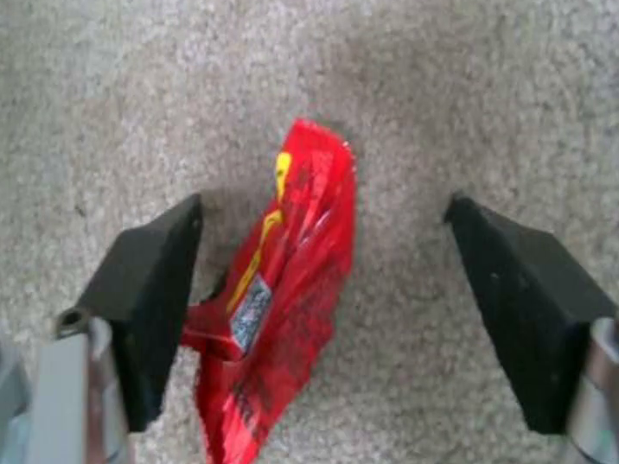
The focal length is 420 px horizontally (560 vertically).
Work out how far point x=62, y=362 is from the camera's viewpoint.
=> 6.7 cm
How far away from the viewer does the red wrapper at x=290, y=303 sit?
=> 12.2 cm
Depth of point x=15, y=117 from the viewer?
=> 13.7 cm
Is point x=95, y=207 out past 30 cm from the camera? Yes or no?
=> No
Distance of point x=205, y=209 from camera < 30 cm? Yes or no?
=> Yes
